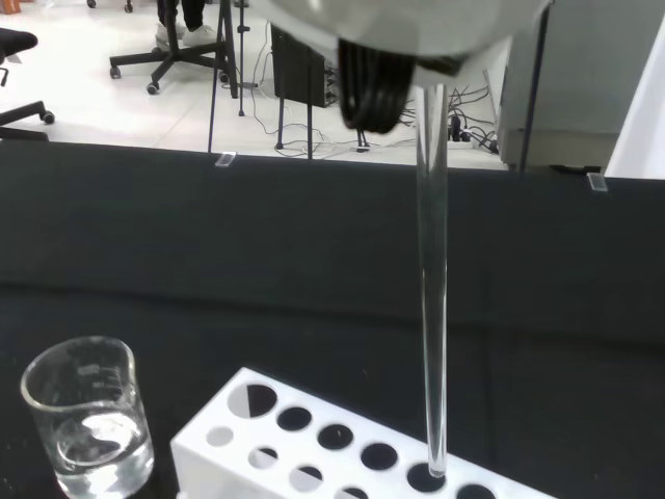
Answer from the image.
Q: Which is farther from the spot the photo was taken from, the surface at <105, 89> or the surface at <239, 461>?
A: the surface at <105, 89>
Q: From this vantage point, how far off is the surface at <399, 460>?
A: about 36.0 centimeters
Q: Say whether the surface at <609, 62> sits closer to the lens than the surface at <70, 191> does.
A: no
Q: Let me know the depth of the surface at <399, 283>.
A: about 64.9 centimeters
